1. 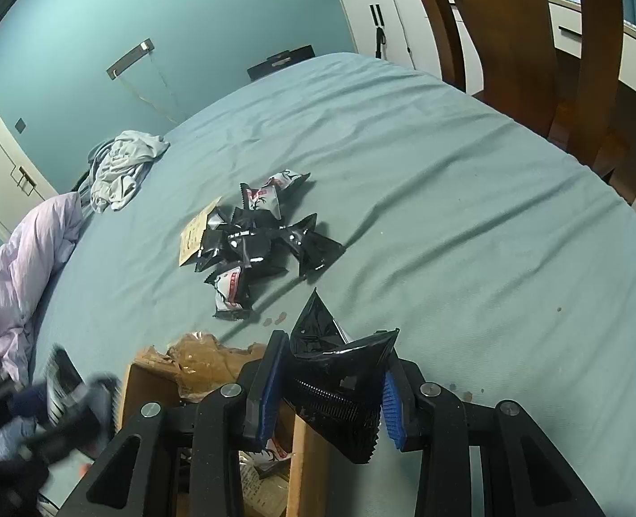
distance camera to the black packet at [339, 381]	9.2 cm
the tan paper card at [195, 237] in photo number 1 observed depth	34.3 cm
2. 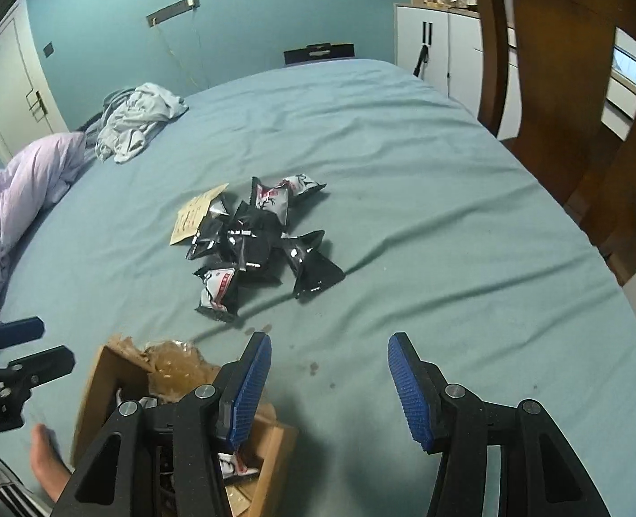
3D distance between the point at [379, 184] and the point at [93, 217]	54.3 cm
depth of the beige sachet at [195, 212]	34.2 cm
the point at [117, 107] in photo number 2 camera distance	62.2 cm
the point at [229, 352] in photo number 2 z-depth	24.6 cm
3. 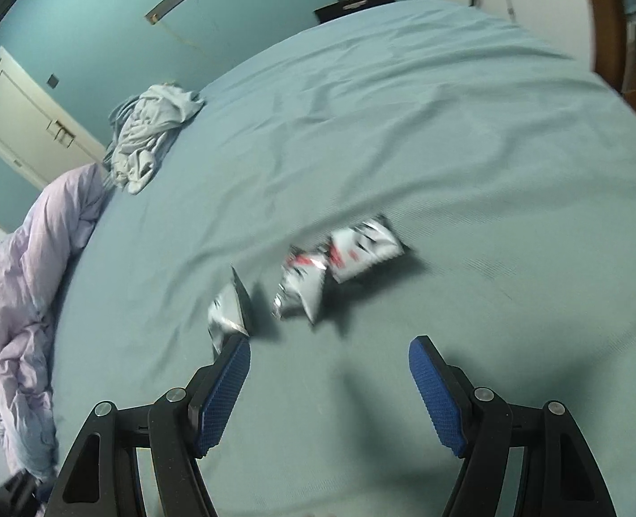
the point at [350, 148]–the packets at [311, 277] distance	15.1 cm
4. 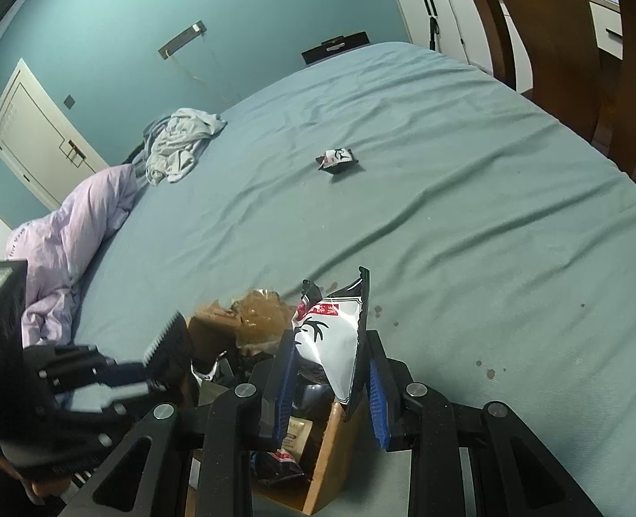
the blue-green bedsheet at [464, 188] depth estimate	29.4 cm
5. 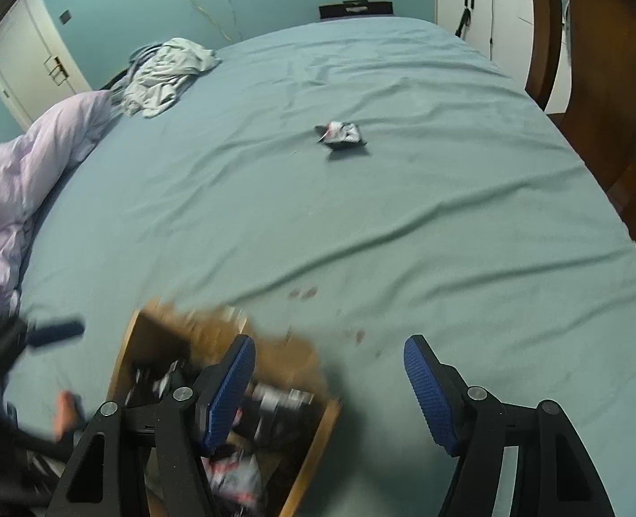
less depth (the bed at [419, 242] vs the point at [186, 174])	The bed at [419, 242]
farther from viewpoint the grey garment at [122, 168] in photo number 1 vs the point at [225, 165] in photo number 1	The grey garment at [122, 168] in photo number 1
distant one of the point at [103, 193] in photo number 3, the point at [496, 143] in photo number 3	The point at [103, 193] in photo number 3
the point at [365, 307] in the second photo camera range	25.8 cm
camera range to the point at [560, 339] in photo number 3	11.0 cm
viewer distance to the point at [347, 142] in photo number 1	39.8 cm
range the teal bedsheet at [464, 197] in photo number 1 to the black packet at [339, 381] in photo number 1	26.7 cm
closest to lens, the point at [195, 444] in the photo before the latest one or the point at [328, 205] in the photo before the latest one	The point at [195, 444] in the photo before the latest one
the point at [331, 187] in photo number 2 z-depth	36.4 cm
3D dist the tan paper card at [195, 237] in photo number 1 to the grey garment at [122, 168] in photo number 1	53.8 cm
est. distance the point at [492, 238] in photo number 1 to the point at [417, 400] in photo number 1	23.1 cm
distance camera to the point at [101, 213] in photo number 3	57.9 cm
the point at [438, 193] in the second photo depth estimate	33.8 cm
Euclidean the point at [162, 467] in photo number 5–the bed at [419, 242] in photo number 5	25.7 cm
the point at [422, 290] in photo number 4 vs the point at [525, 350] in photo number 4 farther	The point at [422, 290] in photo number 4
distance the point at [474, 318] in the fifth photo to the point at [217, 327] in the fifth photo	20.4 cm
